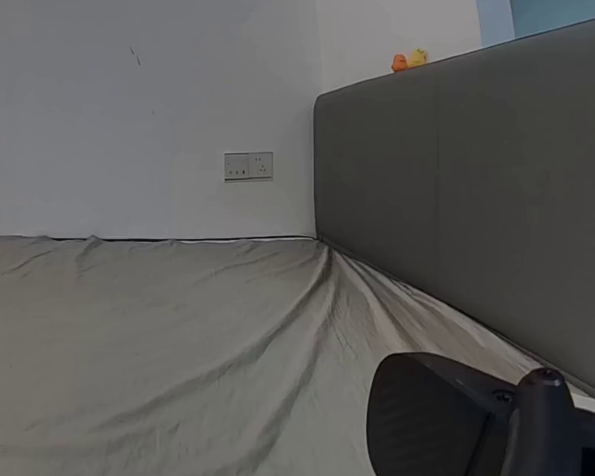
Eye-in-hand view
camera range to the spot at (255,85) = 146 centimeters
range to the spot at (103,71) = 126 centimeters
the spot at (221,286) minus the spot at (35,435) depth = 61 centimeters
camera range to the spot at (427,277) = 96 centimeters
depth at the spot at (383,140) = 109 centimeters
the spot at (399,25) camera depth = 104 centimeters
